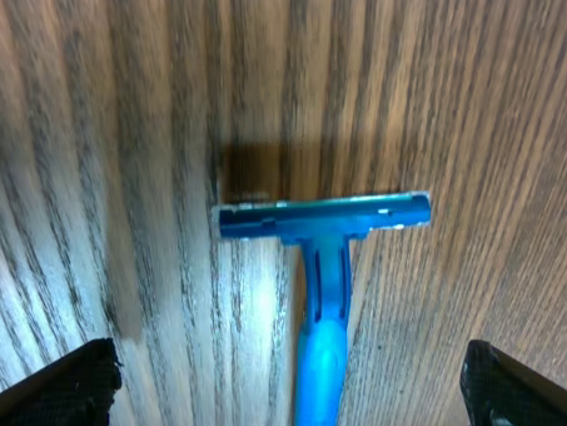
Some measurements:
the blue razor seen at (322, 242) range from camera = 8 cm
